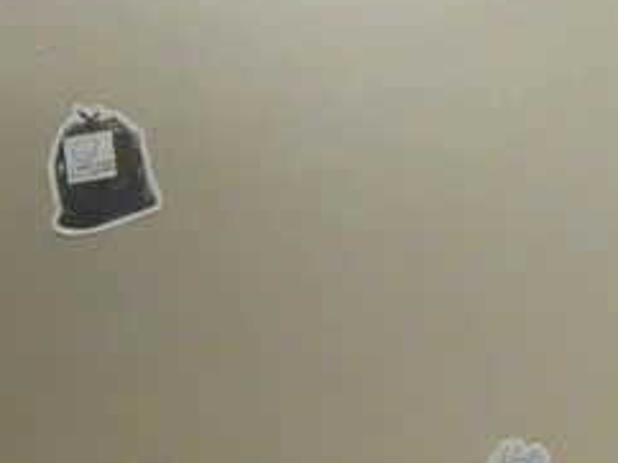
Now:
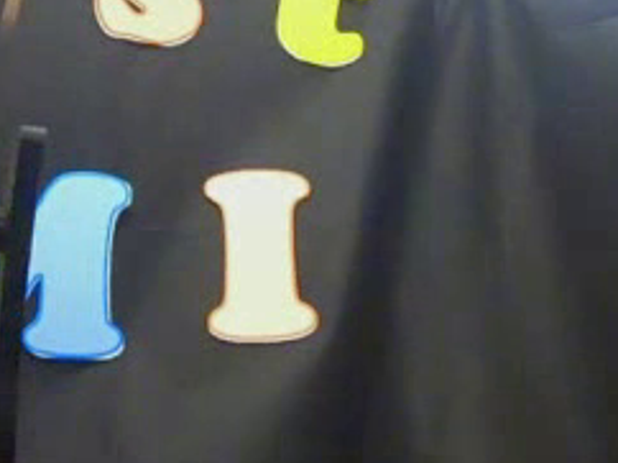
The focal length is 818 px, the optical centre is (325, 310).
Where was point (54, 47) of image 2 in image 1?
hidden
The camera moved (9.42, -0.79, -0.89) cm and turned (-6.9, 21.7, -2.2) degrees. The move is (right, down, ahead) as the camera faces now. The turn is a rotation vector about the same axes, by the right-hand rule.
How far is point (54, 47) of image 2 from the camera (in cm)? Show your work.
Match in image 1: hidden, so can't triangulate
Estimated depth ≈ 111.6 cm
